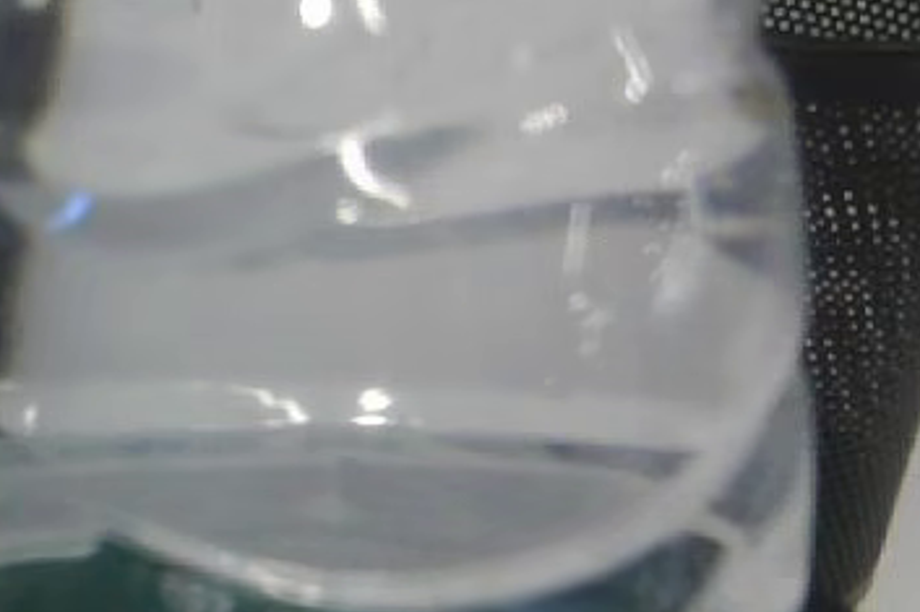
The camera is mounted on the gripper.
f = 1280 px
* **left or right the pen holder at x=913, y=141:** Right.
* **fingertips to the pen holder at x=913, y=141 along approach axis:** 2.4 inches.
